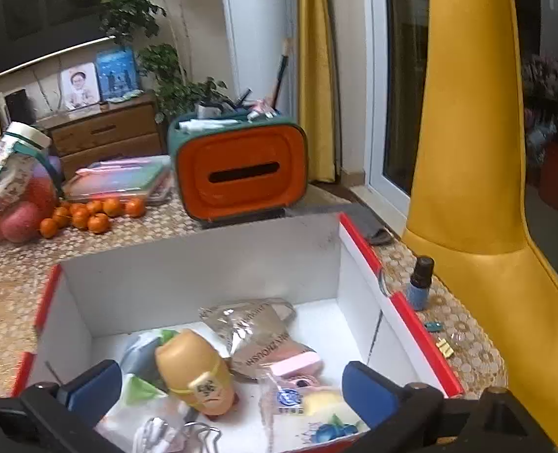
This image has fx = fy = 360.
### The spot at column 43, row 51 vs the spot at column 213, row 289: how much deeper into the scene is the first? Answer in metres.
1.13

### How much distance lies between the spot at column 43, row 51 and the spot at column 12, row 37, point to point? Answer in metres.
0.22

### Say which is more distant from the camera: the spot at column 504, row 185 or the spot at column 12, row 37.
spot at column 12, row 37

